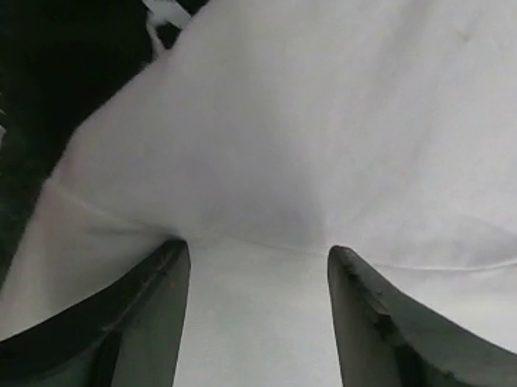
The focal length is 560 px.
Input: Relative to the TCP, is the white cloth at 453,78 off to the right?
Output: yes
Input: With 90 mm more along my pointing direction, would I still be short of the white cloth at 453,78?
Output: no
